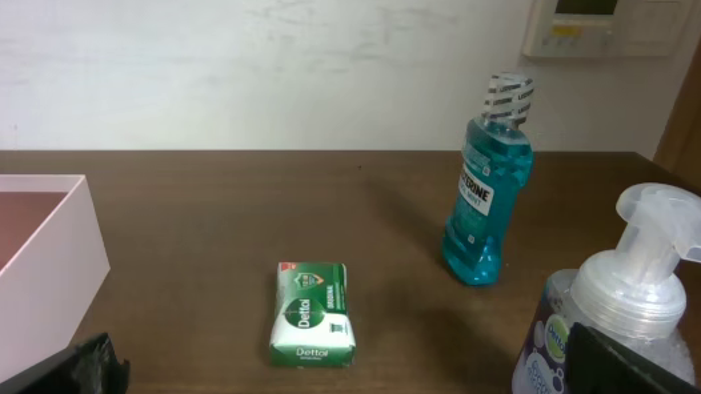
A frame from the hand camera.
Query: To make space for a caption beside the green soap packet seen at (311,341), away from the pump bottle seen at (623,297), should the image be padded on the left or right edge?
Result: left
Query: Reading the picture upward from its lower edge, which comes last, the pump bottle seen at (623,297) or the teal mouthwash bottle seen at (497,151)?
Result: the teal mouthwash bottle
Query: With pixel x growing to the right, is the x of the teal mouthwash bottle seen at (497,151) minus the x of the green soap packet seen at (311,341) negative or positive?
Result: positive
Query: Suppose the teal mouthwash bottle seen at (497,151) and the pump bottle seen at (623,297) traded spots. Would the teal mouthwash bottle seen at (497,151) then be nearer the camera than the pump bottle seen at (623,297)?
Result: yes
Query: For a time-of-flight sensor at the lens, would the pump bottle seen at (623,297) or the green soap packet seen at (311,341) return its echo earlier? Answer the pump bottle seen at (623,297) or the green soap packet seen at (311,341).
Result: the pump bottle
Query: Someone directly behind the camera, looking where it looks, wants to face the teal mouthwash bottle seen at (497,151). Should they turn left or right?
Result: right
